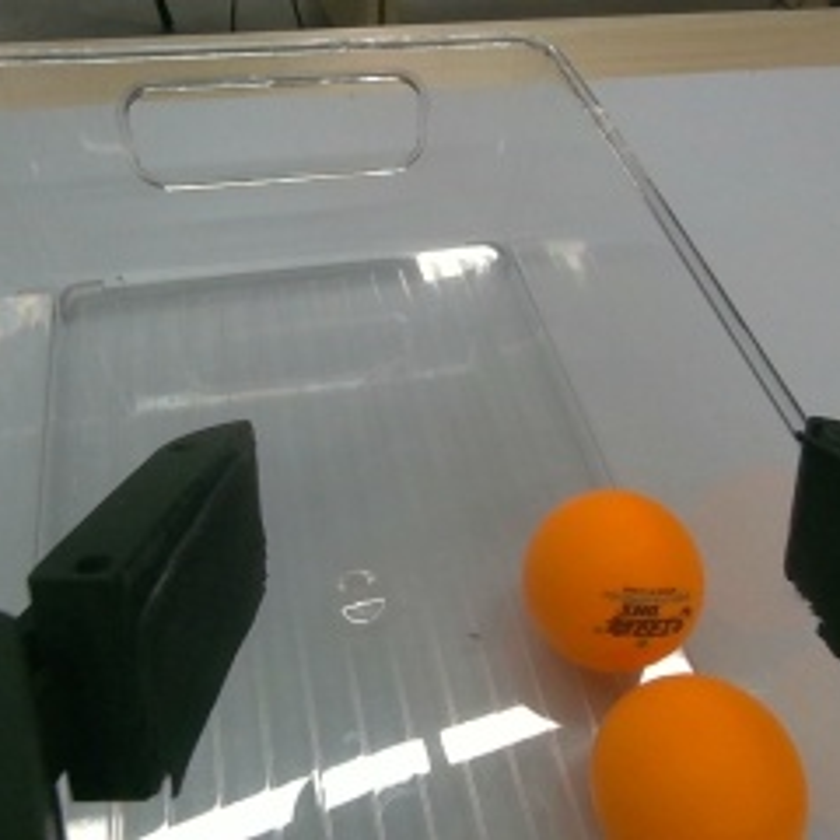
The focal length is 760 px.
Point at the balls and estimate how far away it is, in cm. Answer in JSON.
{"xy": [617, 579], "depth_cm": 15.6}
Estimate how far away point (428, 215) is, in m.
0.276
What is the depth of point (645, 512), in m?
0.160
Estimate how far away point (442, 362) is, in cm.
23.7
